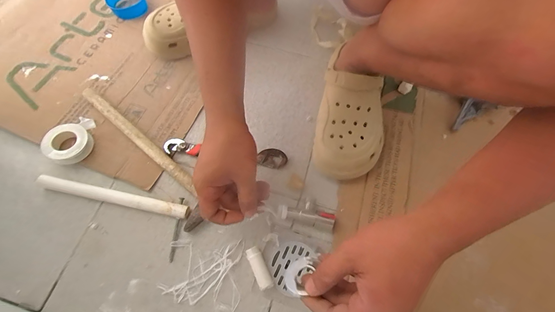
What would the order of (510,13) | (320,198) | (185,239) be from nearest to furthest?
(510,13) → (185,239) → (320,198)

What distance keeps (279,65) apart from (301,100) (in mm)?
103

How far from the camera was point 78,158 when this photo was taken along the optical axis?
1.415 feet

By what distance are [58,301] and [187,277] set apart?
0.565 feet

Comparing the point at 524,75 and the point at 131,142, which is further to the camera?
the point at 131,142

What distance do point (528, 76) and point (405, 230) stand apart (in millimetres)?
136

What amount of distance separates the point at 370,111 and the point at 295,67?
0.19 metres

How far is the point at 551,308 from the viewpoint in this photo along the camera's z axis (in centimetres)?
40.0

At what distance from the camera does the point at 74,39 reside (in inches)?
20.88

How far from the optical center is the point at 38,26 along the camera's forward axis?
0.53 meters

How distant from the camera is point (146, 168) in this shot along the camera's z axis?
17.38 inches

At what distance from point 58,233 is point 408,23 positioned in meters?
0.52

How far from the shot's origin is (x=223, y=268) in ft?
1.28

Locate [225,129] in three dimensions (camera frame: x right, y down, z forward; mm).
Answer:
(-59, -30, 300)

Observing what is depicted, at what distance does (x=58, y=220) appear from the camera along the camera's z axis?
0.41 m

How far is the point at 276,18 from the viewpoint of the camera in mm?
590

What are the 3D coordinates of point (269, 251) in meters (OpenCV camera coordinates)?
(-0.013, 0.147, 0.408)

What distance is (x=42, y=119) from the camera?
462 mm

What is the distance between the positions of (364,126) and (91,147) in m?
0.46

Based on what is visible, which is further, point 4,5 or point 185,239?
point 4,5

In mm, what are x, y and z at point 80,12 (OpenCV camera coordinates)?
(-413, -301, 556)

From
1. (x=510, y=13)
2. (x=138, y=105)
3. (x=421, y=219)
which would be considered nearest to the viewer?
(x=510, y=13)

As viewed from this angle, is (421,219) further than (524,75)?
Yes
